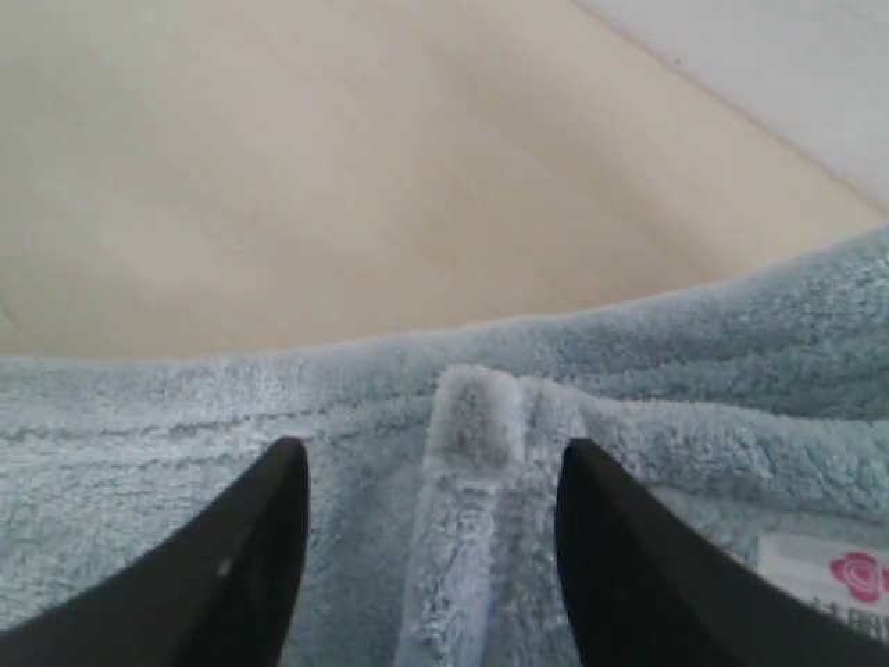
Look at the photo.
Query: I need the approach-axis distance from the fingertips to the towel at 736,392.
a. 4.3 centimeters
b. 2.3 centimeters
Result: b.
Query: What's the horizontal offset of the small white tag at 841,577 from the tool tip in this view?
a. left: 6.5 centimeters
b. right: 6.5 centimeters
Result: b.
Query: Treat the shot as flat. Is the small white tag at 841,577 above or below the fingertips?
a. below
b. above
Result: a.
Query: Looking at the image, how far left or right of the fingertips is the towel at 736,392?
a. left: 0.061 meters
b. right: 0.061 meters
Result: b.
